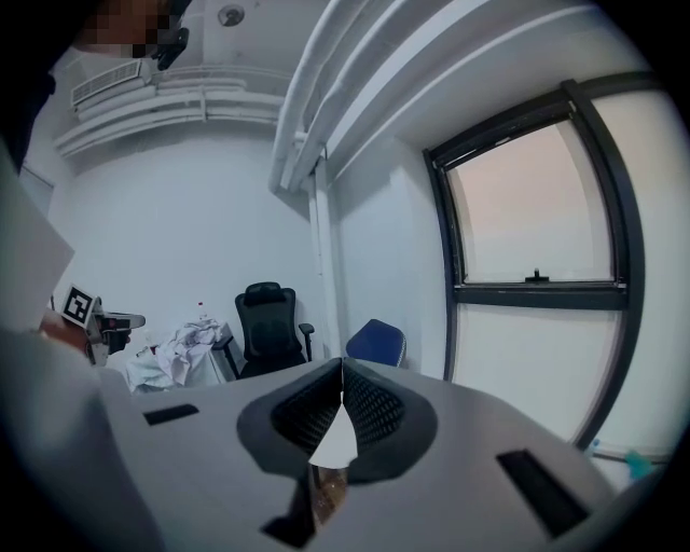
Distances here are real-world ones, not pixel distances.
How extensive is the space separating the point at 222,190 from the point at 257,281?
0.91 m

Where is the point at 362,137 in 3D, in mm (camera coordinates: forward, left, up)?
(898, -129, 961)

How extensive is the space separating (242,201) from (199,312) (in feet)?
3.34

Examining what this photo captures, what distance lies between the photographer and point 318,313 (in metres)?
1.57

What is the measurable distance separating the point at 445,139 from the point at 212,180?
6.019 ft

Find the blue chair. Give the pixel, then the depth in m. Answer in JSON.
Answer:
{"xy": [377, 342], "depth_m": 0.695}

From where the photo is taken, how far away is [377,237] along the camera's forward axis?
36.80 inches

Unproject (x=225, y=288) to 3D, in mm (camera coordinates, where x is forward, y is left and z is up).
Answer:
(1193, 991, -82)

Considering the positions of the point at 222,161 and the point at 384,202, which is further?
the point at 222,161

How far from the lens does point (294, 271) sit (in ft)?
4.84

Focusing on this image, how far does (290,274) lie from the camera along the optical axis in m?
1.46

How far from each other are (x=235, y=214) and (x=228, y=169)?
480 millimetres

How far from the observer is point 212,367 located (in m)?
0.68

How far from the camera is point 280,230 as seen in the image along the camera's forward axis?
1.43 meters

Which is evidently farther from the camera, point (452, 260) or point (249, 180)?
point (249, 180)

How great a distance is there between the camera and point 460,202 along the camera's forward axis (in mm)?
744

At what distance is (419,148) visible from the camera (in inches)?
29.93

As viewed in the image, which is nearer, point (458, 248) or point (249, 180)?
point (458, 248)
